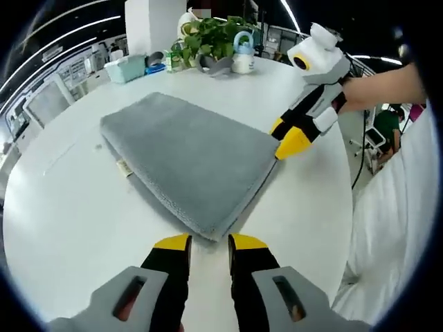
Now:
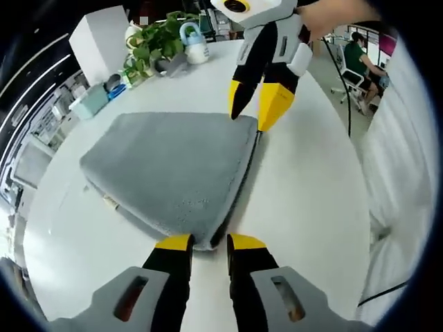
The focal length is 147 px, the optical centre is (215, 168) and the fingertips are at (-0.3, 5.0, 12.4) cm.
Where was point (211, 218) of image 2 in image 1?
[224, 214]
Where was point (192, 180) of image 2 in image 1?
[212, 175]
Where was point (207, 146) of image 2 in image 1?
[232, 151]
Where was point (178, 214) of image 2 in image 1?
[193, 201]
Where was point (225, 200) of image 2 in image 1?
[239, 203]
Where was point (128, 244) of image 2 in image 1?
[131, 214]
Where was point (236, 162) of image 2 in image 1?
[254, 175]
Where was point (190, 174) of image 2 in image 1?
[212, 170]
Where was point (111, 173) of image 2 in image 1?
[133, 142]
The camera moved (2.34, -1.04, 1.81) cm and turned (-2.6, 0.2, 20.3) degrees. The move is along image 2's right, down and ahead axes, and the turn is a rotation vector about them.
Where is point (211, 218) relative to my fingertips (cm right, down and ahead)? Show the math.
Match in image 1: (224, 214)
Lens distortion: too large to triangulate
Depth by eye ≈ 12.4 cm
Right of the camera ≈ -0.3 cm
Down from the camera ≈ 4.5 cm
Offset = (right, down, depth) − fingertips = (-0.3, 4.5, 12.4) − (-0.3, 5.0, 12.4) = (0.0, -0.5, 0.0) cm
Between the fingers? yes
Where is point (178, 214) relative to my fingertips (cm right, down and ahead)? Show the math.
Match in image 1: (193, 201)
Lens distortion: small
With the camera's turn undone = (193, 201) rotated by (2.6, -0.2, -20.3) degrees = (204, 200)
Disparity in x = 204 − 178 = 26 px
Pixels from centre = 204 − 215 = -11 px
Depth = (focal length × move right − pixels from centre × move ahead) ÷ disparity = (147 × 2.34 − (-11) × 1.81) ÷ 26 = (343.98 − (-19.91)) ÷ 26 = 363.89 ÷ 26 = 14.0 cm
Right of the camera ≈ -3.7 cm
Down from the camera ≈ 4.6 cm
Offset = (right, down, depth) − fingertips = (-3.7, 4.6, 14.0) − (-0.3, 5.0, 12.4) = (-3.4, -0.4, 1.6) cm
Between the fingers? no
